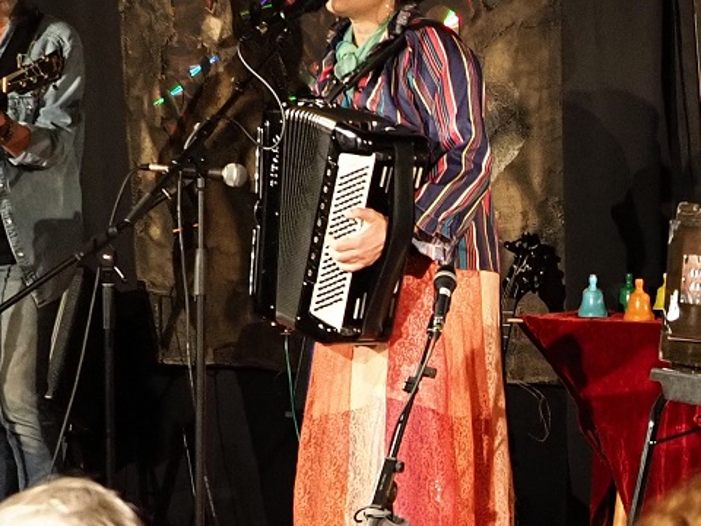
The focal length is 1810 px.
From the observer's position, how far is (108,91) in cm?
669

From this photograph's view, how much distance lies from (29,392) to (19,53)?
1020 mm

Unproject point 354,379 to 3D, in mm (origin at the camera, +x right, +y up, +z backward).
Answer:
(9, -289, -4491)

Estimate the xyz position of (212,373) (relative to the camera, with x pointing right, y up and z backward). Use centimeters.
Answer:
(-50, -40, -660)

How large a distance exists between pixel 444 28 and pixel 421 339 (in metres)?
0.83

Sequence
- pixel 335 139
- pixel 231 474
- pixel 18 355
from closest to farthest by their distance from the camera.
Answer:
1. pixel 335 139
2. pixel 18 355
3. pixel 231 474

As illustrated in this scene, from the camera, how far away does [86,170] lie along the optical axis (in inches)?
266

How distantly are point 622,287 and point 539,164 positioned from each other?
1.77 ft

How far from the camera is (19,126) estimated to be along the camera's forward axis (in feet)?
17.3

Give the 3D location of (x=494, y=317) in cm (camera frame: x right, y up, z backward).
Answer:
(36, -14, -455)

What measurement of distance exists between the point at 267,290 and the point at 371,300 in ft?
1.17

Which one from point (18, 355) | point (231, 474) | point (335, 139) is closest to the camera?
point (335, 139)

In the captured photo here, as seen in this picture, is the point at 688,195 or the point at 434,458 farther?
the point at 688,195

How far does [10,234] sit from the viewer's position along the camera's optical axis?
5.46 metres

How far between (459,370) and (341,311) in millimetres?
352

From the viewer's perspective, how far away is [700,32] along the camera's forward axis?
221 inches

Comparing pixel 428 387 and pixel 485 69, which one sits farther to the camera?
pixel 485 69

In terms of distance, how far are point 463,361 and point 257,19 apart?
1.41m

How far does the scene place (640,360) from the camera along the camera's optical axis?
16.5ft

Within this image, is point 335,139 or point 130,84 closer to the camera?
point 335,139

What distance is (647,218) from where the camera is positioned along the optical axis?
5.72 m

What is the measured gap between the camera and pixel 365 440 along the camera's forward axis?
4.46 metres

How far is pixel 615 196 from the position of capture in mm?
5761
